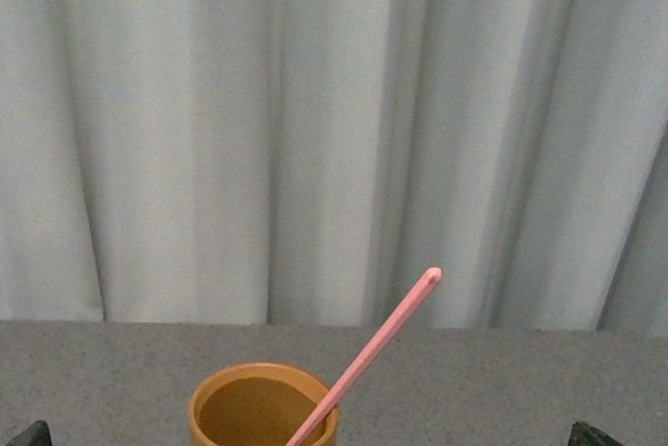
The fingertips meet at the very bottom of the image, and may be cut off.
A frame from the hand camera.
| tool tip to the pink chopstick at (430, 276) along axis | 19 centimetres. |
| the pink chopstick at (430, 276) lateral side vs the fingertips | Right. |
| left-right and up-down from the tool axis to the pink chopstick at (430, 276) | 8 centimetres right, then 7 centimetres down. |
